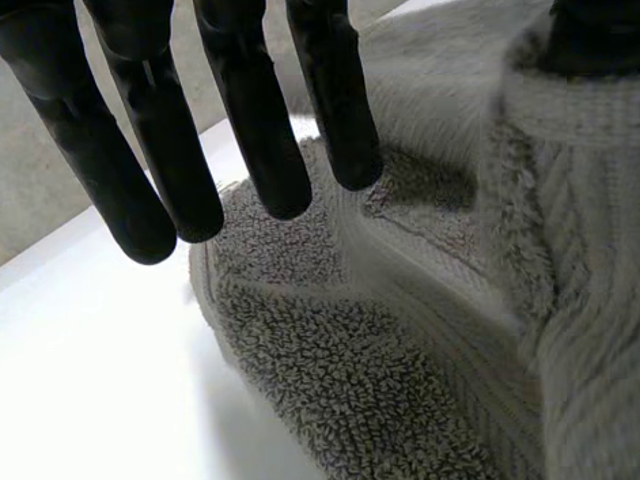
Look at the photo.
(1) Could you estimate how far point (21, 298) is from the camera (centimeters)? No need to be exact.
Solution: 52 cm
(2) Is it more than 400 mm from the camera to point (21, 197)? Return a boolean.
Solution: true
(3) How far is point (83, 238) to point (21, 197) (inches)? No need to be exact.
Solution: 5 in
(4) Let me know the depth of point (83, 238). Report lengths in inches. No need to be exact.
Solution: 23 in
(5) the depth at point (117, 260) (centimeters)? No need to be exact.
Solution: 48 cm
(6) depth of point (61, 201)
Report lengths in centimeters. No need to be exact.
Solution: 66 cm
